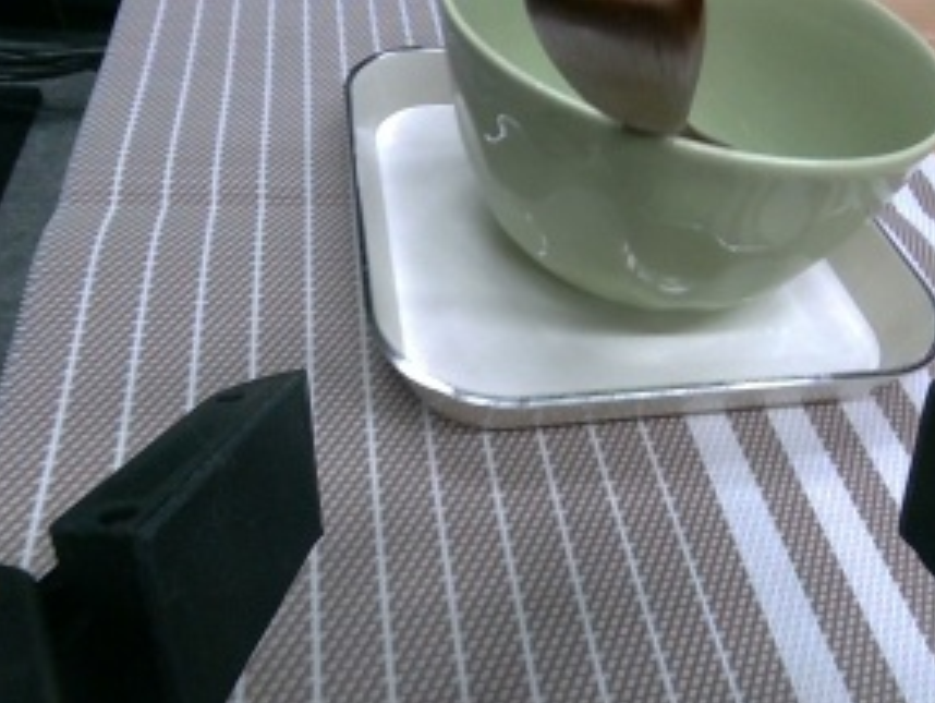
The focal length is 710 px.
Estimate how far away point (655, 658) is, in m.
0.138
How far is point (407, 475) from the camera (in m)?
0.154
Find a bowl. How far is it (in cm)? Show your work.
Position in the image: (668, 220)
Opposite edges: (469, 153), (923, 153)
Size in the image = 923 - 469 = 454 px
Physical size ≈ 9.8 cm
Depth = focal length · physical size / size in the image = 710 · 9.8 / 454 = 15.3 cm
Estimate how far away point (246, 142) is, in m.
0.219
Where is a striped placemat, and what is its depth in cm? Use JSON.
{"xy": [626, 596], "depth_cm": 14.5}
